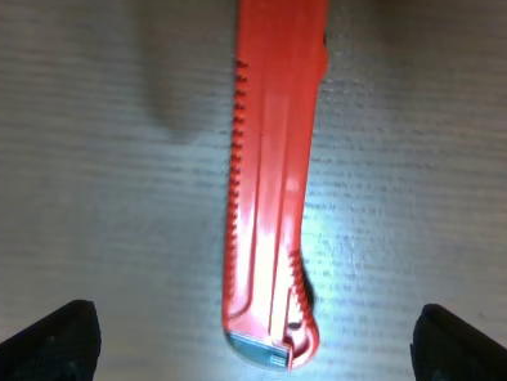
[request] The gripper tips — how far from the red cutter at (269, 323)?
[A] 63 mm
[B] 43 mm
[reply] [A] 63 mm
